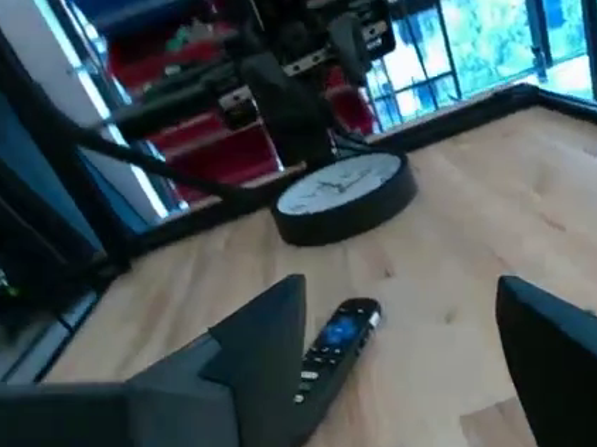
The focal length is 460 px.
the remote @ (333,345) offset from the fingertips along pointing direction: 201 mm
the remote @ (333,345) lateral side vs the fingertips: Left
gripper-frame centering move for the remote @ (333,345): 38 mm left, 159 mm down
